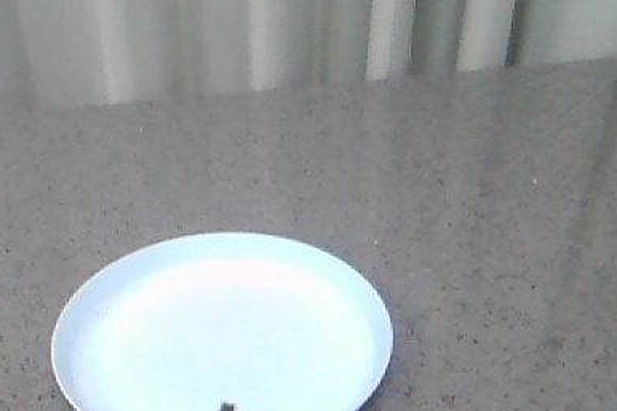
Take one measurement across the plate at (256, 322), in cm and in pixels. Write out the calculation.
Real size ≈ 18.2 cm
Edge pixels: (51, 342), (392, 346)
Size in pixels = √((392 - 51)² + (346 - 342)²) = 341 px
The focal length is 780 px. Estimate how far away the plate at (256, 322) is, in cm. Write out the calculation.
Depth = focal length × real size / size in pixels = 780 × 18.2 / 341 = 41.6 cm
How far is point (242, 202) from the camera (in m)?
0.565
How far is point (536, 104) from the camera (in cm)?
65.2
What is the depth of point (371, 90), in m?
0.695
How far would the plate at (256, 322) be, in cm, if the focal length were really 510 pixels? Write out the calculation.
Depth = focal length × real size / size in pixels = 510 × 18.2 / 341 = 27.2 cm
